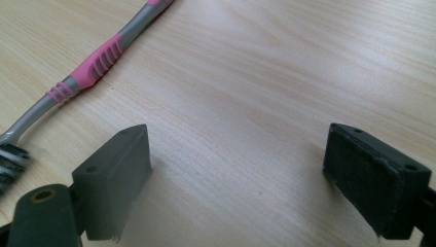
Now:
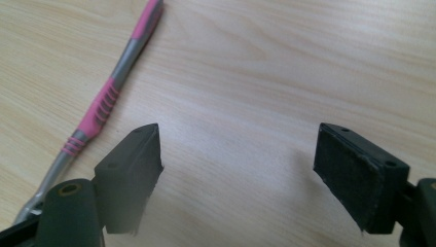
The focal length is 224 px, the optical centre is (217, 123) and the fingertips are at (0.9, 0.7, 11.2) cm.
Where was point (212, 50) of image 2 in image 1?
[226, 31]
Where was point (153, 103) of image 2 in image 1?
[157, 68]
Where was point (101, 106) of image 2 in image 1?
[101, 59]
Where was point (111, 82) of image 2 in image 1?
[117, 38]
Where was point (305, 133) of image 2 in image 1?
[315, 120]
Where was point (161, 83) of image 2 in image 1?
[169, 52]
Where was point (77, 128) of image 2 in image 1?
[70, 74]
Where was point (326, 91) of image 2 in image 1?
[339, 83]
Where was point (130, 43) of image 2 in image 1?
[144, 8]
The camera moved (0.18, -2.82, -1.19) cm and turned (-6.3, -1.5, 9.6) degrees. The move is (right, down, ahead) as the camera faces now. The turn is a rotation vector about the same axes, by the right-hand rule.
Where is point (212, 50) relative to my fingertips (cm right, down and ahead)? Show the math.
In image 1: (226, 31)
Lens distortion: small
Corrected for the turn = (226, 31) rotated by (6.3, 1.5, -9.6) degrees = (214, 0)
Parallax in y = 0 - 50 = -50 px
Pixels from centre = 0 - 123 = -123 px
Depth = (focal length · move down - pixels from centre · move ahead) / parallax = (224 · (-2.82) - (-123) · (-1.19)) / (-50) = (-631.68 - 146.37) / (-50) = -778.05 / (-50) = 15.6 cm
Right of the camera = (x - centre x) · depth / focal length = (212 - 217) · 15.6 / 224 = -0.3 cm
Down from the camera = (y - centre y) · depth / focal length = (50 - 123) · 15.6 / 224 = -5.1 cm
Offset = (right, down, depth) - fingertips = (-0.3, -5.1, 15.6) - (0.9, 0.7, 11.2) = (-1.2, -5.8, 4.4) cm
Between the fingers? no
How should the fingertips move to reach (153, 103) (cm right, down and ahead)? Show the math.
In image 1: (157, 68)
Lens distortion: small
Corrected for the turn = (157, 68) rotated by (6.3, 1.5, -9.6) degrees = (151, 52)
Parallax in y = 52 - 103 = -51 px
Pixels from centre = 52 - 123 = -71 px
Depth = (focal length · move down - pixels from centre · move ahead) / parallax = (224 · (-2.82) - (-71) · (-1.19)) / (-51) = (-631.68 - 84.49) / (-51) = -716.17 / (-51) = 14.0 cm
Right of the camera = (x - centre x) · depth / focal length = (153 - 217) · 14.0 / 224 = -4.0 cm
Down from the camera = (y - centre y) · depth / focal length = (103 - 123) · 14.0 / 224 = -1.2 cm
Offset = (right, down, depth) - fingertips = (-4.0, -1.2, 14.0) - (0.9, 0.7, 11.2) = (-4.9, -1.9, 2.8) cm
Between the fingers? no
